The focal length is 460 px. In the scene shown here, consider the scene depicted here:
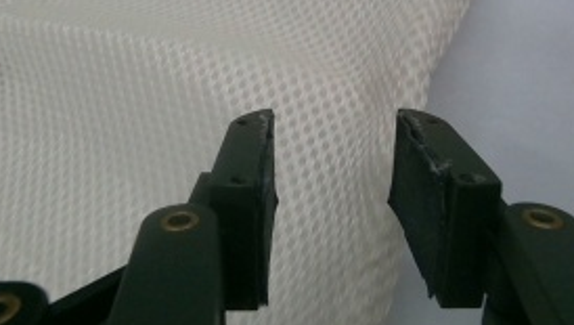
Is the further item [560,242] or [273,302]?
[273,302]

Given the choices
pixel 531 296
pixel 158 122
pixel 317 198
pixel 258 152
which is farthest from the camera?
pixel 158 122

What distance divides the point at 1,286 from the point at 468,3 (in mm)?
155

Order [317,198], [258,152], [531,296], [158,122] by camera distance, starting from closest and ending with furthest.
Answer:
[531,296] < [258,152] < [317,198] < [158,122]

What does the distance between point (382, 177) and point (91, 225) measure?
90 millimetres

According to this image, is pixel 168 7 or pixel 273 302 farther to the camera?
pixel 168 7

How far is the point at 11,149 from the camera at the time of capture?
172mm

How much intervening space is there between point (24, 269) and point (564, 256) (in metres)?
0.140

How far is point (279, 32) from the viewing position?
0.168m

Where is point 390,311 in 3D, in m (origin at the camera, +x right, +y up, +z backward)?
(0.023, -0.032, -0.100)

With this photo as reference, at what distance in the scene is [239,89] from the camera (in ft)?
0.493

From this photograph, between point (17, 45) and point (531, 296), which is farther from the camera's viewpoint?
point (17, 45)

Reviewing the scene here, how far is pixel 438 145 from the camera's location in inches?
3.32

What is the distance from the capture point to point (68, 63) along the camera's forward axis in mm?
179

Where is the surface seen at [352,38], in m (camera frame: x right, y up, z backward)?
(0.024, 0.044, -0.158)

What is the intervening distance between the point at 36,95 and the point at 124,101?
0.136 ft

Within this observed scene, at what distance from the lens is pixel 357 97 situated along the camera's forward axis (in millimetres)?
137

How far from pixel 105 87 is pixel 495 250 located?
0.146 metres

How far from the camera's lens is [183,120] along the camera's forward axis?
15.4 centimetres

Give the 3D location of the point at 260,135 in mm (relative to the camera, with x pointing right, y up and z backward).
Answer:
(-5, 6, -92)

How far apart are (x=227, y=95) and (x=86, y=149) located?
0.185ft

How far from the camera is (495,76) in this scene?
0.474 feet

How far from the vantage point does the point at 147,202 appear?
14.4 centimetres
